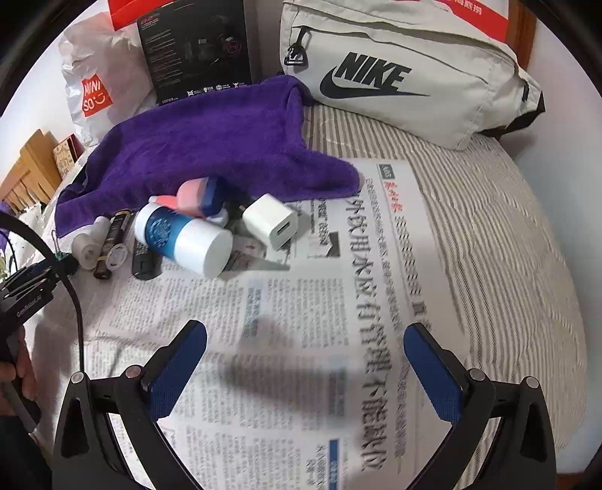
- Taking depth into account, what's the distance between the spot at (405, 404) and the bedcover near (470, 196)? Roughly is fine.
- 22 centimeters.
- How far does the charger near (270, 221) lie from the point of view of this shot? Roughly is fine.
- 15 centimeters.
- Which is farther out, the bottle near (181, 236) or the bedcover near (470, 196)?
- The bedcover.
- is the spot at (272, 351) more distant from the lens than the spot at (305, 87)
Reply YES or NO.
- NO.
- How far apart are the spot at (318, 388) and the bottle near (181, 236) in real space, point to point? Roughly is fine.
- 13 centimeters.
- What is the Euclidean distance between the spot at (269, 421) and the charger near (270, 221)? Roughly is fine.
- 13 centimeters.
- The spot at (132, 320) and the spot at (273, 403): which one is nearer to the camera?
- The spot at (273, 403).
